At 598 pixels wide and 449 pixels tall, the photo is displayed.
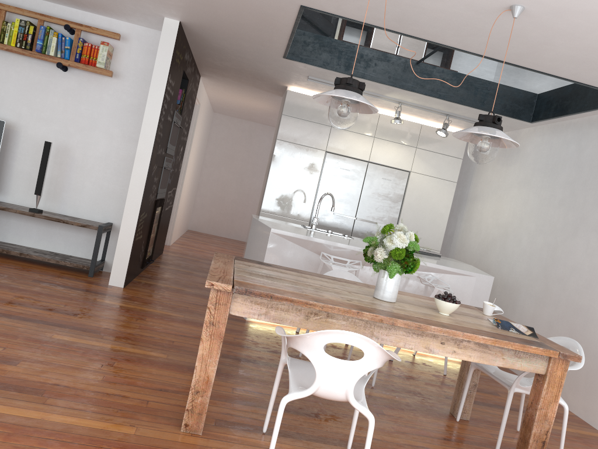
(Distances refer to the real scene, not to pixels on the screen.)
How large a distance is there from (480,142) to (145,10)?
330 centimetres

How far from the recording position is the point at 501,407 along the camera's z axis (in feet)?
12.7

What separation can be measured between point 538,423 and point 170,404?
74.0 inches

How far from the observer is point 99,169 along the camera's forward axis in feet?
17.2

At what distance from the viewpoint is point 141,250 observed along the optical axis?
212 inches

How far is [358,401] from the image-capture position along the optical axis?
225 cm

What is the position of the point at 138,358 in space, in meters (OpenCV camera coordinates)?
(-0.99, 0.83, 3.21)

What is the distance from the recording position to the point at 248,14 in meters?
4.10

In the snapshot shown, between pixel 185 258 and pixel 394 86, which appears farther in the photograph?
pixel 185 258

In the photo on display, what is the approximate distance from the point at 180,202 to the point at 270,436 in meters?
6.07

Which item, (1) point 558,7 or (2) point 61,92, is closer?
(1) point 558,7

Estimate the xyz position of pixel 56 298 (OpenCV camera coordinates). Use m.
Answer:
(-1.89, 0.58, 4.05)

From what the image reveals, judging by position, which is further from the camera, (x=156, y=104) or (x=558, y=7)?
(x=156, y=104)

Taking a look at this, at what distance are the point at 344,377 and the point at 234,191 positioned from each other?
9014 mm

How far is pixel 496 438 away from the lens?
10.6ft

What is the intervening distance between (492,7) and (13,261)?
4.55 meters

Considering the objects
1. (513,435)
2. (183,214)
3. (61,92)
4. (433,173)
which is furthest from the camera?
(183,214)

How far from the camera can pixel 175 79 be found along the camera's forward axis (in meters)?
5.14

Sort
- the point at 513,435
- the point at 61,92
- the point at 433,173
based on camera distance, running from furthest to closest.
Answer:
the point at 433,173, the point at 61,92, the point at 513,435

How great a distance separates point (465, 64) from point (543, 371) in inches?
132

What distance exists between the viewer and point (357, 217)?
260 inches

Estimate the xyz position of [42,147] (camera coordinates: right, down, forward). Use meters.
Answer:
(-2.56, -0.77, 5.17)

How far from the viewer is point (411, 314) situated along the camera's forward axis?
266 cm
